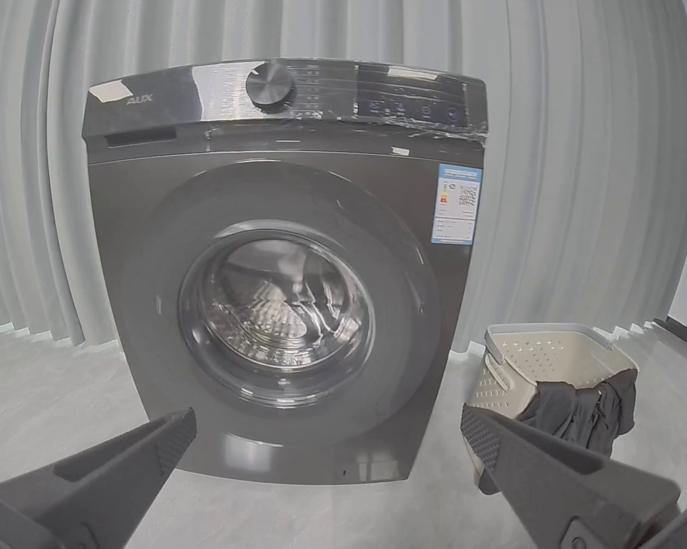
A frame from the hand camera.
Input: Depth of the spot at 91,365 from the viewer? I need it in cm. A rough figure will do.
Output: 85 cm
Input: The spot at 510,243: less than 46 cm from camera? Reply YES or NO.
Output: NO
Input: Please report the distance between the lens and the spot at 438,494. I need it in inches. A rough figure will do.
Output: 23 in
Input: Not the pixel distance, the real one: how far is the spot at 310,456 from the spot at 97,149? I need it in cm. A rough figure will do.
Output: 69 cm
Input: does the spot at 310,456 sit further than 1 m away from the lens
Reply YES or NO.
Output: NO
